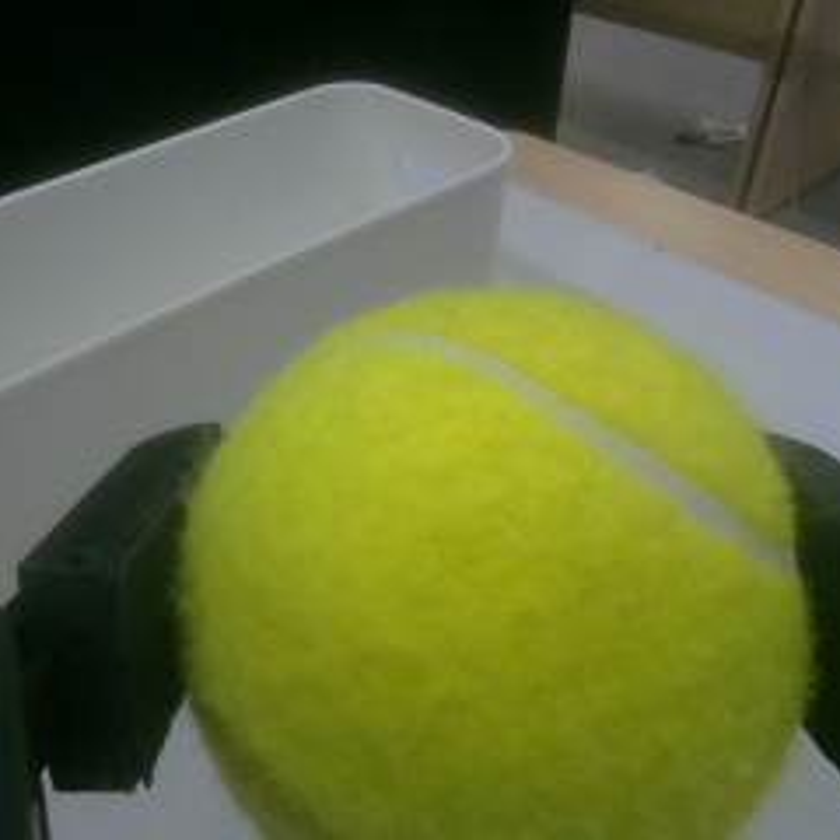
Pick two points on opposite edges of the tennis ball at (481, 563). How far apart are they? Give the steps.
Real span: about 5.8 cm
Edges: (183, 563), (789, 563)
Span in the image = 789 - 183 = 606 px
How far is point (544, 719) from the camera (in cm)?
6.1
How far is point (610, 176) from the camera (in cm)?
48.6
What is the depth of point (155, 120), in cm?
116.5
